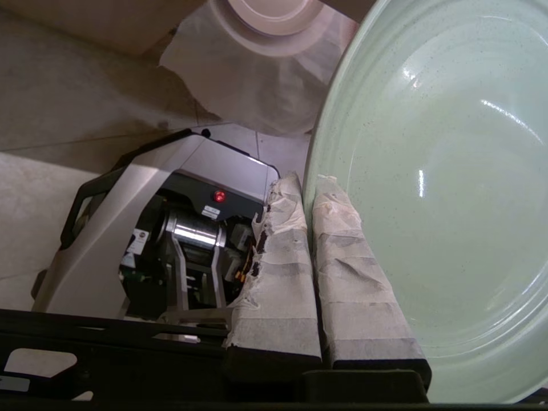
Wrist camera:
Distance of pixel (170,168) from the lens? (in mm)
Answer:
~824mm
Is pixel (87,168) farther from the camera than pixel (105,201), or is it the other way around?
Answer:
Pixel (87,168)
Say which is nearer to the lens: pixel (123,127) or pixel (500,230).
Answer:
Pixel (500,230)
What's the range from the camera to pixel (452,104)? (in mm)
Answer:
~149mm
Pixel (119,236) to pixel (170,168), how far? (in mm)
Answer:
~190mm
